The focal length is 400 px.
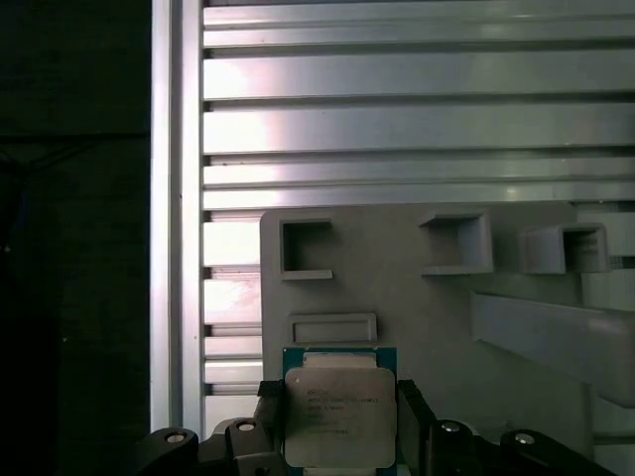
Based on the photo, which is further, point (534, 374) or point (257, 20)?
point (257, 20)

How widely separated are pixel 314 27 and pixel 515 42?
0.15 m

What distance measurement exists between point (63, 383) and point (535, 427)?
1.21 metres

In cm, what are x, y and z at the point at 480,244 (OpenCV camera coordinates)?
(9.7, 0.1, 23.1)

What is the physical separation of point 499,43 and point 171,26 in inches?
9.45

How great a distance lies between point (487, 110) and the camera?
0.28 metres

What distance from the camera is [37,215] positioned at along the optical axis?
1.12m

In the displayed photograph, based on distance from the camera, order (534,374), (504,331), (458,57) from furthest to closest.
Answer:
(458,57), (534,374), (504,331)

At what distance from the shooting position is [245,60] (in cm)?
28.5

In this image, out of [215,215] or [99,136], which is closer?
[215,215]

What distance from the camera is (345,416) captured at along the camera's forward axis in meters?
0.15

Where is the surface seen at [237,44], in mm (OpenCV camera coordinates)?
(-57, -145, 286)

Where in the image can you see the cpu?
[333, 414]

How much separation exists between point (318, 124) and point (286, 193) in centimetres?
5.5

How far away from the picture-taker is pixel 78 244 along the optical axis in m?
1.11

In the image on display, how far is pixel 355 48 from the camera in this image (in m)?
0.28

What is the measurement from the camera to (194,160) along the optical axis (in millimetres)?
280

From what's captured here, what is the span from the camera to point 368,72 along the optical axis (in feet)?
0.93
